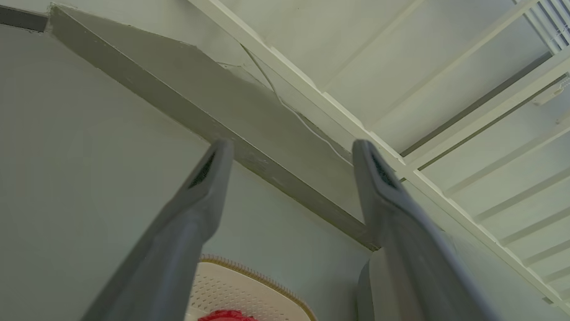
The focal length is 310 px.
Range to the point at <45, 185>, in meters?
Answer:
~0.490m.
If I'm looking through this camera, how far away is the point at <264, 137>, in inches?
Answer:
~33.9in.
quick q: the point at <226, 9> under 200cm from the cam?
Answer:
Yes.
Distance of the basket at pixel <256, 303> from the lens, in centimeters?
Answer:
~56.3cm.
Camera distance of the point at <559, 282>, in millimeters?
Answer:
~1256mm.
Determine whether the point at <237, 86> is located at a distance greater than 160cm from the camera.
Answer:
No.
